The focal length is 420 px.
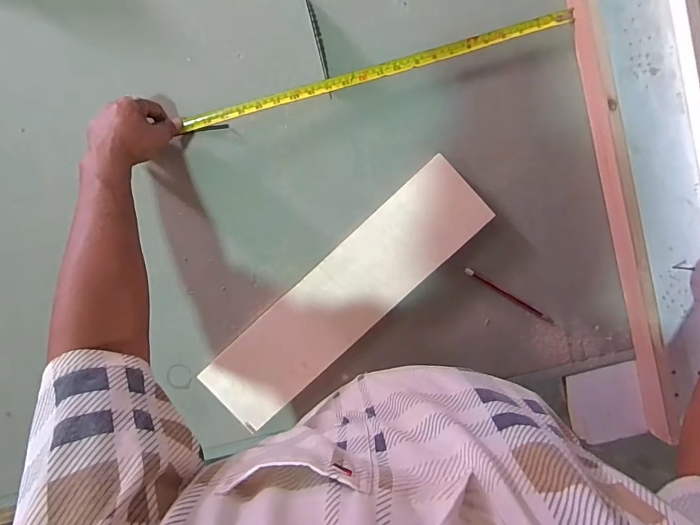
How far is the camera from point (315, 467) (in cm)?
28.7

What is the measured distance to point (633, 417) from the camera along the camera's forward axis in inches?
25.93

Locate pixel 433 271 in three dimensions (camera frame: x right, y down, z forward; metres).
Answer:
(0.124, 0.013, 0.617)

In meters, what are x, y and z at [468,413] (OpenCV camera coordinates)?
(0.108, 0.138, 0.383)

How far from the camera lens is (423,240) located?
0.610 m

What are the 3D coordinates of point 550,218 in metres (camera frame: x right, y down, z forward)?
(0.299, -0.065, 0.626)

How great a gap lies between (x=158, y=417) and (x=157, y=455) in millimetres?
42

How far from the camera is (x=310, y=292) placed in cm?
61.5

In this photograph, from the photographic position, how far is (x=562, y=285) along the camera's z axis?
63.9 cm

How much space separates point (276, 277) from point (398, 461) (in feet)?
1.130

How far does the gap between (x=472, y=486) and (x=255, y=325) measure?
0.406 m

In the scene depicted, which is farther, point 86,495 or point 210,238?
point 210,238

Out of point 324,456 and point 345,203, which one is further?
point 345,203

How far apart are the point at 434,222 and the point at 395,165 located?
0.100m

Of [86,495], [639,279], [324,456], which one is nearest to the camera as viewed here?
[86,495]

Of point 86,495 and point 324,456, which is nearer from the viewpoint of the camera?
point 86,495

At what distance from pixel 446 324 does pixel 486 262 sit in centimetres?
11.0

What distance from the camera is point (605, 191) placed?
0.612 m

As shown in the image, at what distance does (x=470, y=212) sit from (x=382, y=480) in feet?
1.335

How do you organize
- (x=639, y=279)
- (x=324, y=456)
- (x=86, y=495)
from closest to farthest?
(x=86, y=495), (x=324, y=456), (x=639, y=279)

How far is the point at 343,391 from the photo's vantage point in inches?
18.90

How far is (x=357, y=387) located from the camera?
0.468 m

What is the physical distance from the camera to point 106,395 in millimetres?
313
